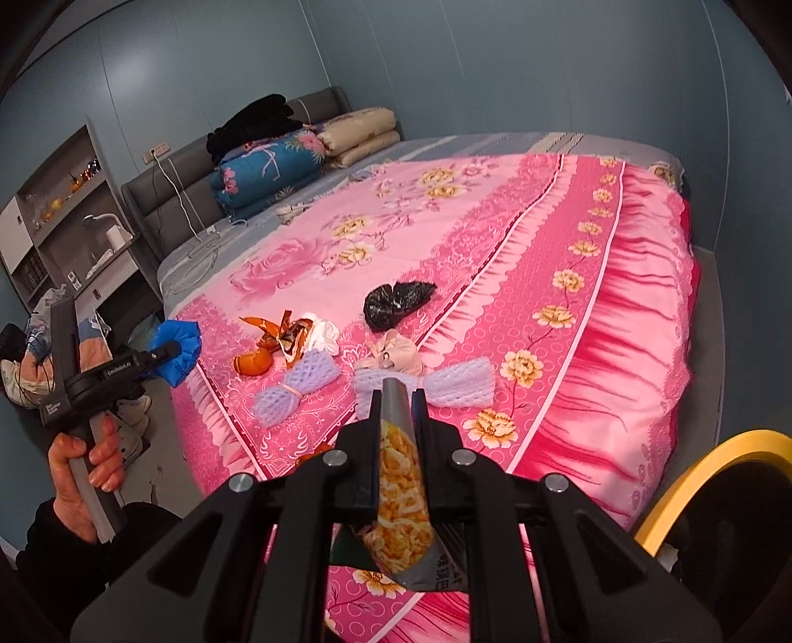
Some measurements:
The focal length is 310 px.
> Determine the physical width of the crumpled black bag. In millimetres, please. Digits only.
53
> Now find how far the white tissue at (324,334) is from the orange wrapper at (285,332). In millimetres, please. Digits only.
70
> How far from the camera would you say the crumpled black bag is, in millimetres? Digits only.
440
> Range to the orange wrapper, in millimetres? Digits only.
446
